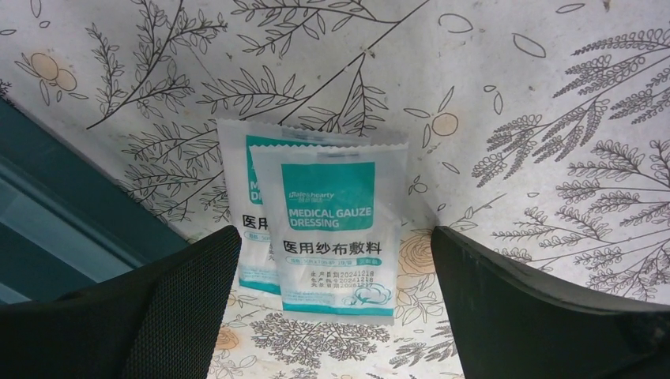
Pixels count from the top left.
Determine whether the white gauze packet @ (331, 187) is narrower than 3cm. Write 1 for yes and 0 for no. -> 0
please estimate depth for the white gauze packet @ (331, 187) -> The white gauze packet @ (331, 187) is at a depth of 13.5cm.
